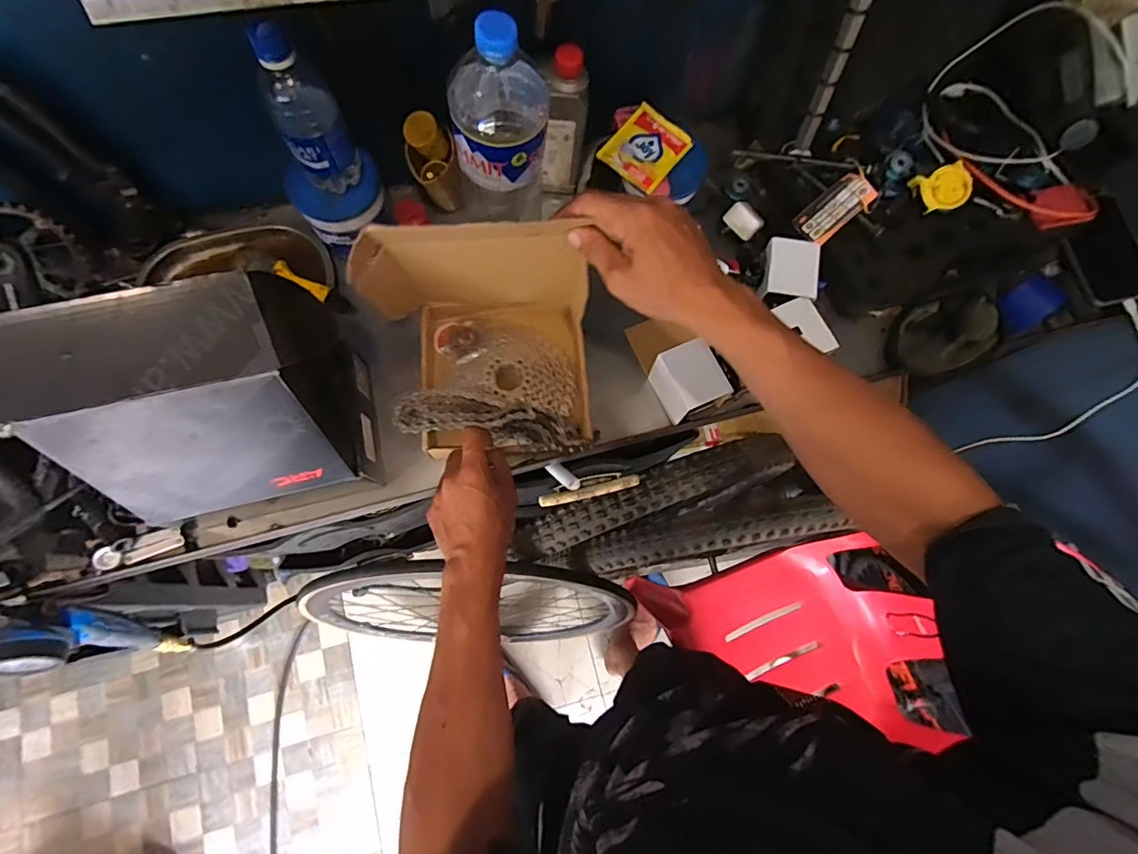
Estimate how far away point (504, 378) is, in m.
0.566
